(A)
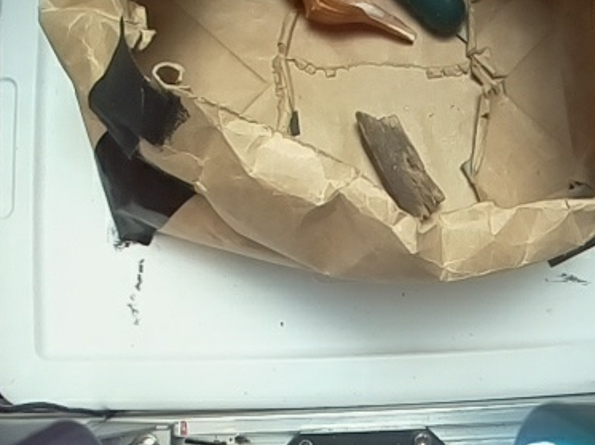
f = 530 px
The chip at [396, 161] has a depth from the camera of 29.0 centimetres.
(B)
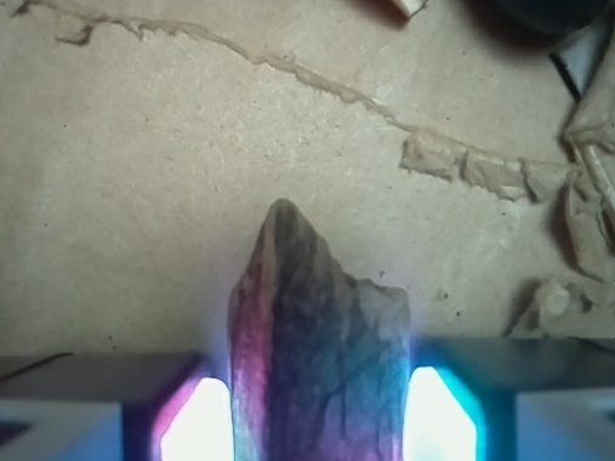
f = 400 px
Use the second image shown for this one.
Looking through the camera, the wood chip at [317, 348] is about 5.9 centimetres away.
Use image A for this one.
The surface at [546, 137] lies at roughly 29.5 centimetres from the camera.
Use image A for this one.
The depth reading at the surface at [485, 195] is 29.3 centimetres.
